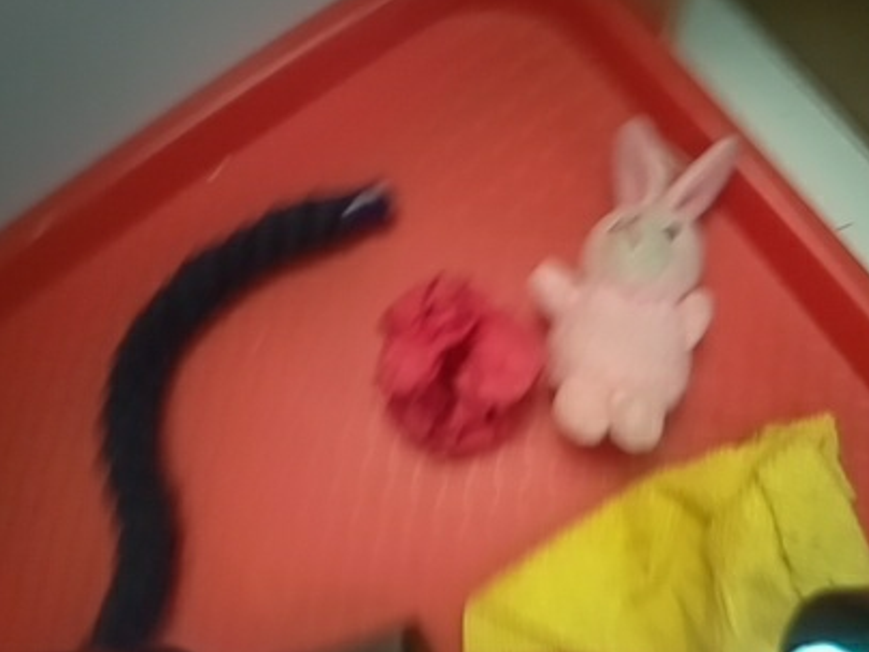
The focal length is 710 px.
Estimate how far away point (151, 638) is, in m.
0.204
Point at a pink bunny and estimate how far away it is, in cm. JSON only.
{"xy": [629, 306], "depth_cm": 19.4}
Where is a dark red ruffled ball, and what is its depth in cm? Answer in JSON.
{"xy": [457, 362], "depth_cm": 18.8}
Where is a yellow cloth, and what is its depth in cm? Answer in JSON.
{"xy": [689, 564], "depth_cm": 19.3}
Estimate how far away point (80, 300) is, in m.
0.230
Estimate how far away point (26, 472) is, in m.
0.218
